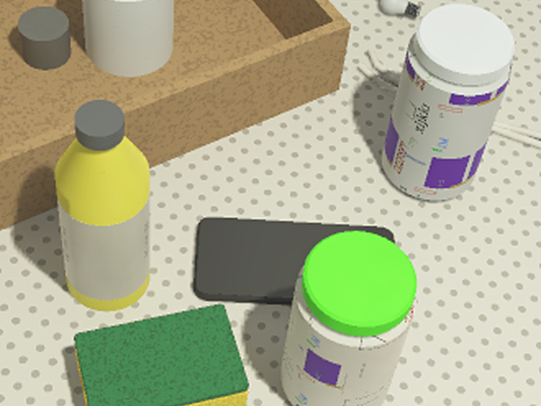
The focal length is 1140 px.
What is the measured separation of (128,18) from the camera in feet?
2.920

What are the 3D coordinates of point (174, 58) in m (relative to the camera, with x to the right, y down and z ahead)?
(-0.081, -0.122, 0.959)

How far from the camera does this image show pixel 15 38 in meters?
0.958

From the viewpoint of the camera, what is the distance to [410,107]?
2.702ft

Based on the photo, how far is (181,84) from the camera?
843 millimetres

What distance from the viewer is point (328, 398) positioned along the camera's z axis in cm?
73.2

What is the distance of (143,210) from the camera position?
73.9cm

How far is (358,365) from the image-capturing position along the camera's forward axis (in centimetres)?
69.5

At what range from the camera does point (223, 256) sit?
32.81 inches

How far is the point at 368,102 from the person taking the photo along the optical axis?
950 millimetres
